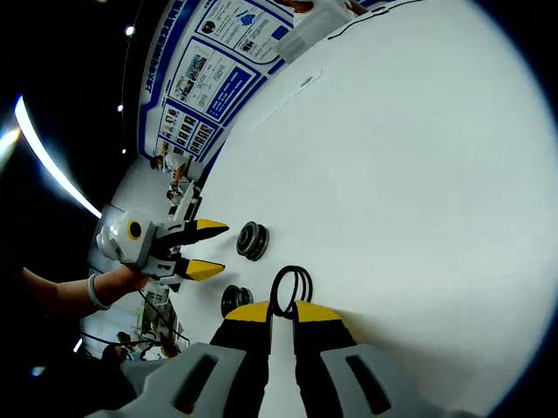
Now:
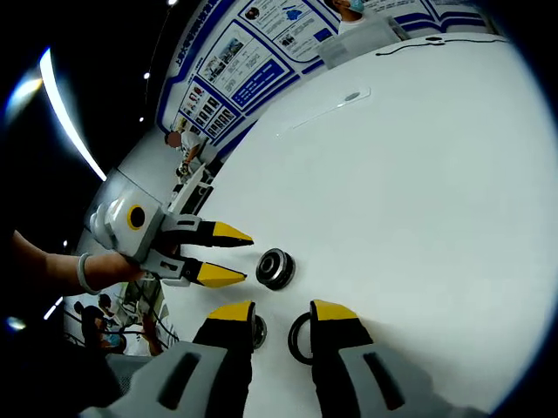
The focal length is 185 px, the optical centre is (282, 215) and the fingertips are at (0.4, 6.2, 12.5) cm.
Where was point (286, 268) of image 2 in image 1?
[259, 235]
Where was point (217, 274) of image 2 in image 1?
[202, 267]
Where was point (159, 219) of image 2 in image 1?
[152, 230]
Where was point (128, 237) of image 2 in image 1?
[130, 246]
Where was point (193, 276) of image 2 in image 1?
[183, 271]
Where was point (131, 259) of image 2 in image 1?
[134, 265]
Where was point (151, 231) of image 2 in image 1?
[148, 239]
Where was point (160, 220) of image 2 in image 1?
[154, 231]
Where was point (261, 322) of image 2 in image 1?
[245, 292]
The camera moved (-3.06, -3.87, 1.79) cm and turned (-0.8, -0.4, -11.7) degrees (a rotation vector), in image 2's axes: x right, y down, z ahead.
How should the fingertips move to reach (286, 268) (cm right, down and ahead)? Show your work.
Same point in image 1: (259, 235)
Lens distortion: small
Without the rotation = (259, 235) rotated by (0.8, 0.4, 11.7) degrees = (257, 227)
Parallax in y = 227 − 268 = -41 px
Pixels from centre = 227 − 215 = 12 px
Depth = (focal length × move down − pixels from centre × move ahead) / parallax = (185 × (-3.87) − 12 × 1.79) / (-41) = (-715.95 − 21.48) / (-41) = -737.43 / (-41) = 18.0 cm
Right of the camera = (x − centre x) × depth / focal length = (286 − 282) × 18.0 / 185 = 0.4 cm
Down from the camera = (y − centre y) × depth / focal length = (268 − 215) × 18.0 / 185 = 5.2 cm
From the fingertips = (right, down, depth) − fingertips = (0.4, 5.2, 18.0) − (0.4, 6.2, 12.5) = (0.0, -1.0, 5.5) cm
Between the fingers? no
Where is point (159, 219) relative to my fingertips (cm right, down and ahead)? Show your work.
Same point in image 1: (152, 230)
Lens distortion: too large to triangulate
Estimated depth ≈ 19.2 cm
Right of the camera ≈ -15.2 cm
Down from the camera ≈ 0.6 cm
From the fingertips = (right, down, depth) − fingertips = (-15.2, 0.6, 19.2) − (0.4, 6.2, 12.5) = (-15.6, -5.6, 6.7) cm
Between the fingers? no
